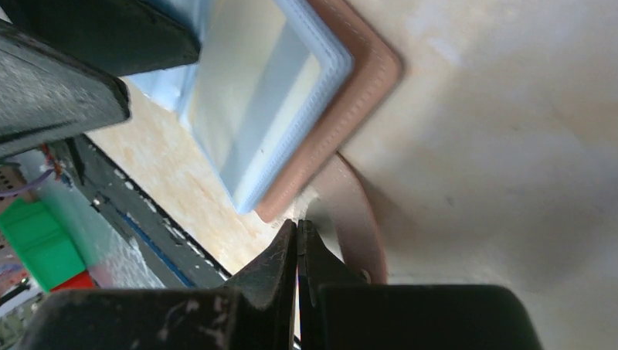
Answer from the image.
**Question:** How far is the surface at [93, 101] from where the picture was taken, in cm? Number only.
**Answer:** 9.4

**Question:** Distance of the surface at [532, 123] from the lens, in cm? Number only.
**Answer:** 7.7

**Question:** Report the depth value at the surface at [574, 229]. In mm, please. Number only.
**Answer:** 81

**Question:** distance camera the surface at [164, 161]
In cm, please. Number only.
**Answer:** 22.0

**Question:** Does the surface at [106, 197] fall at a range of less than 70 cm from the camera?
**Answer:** Yep.

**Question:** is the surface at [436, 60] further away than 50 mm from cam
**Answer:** Yep.

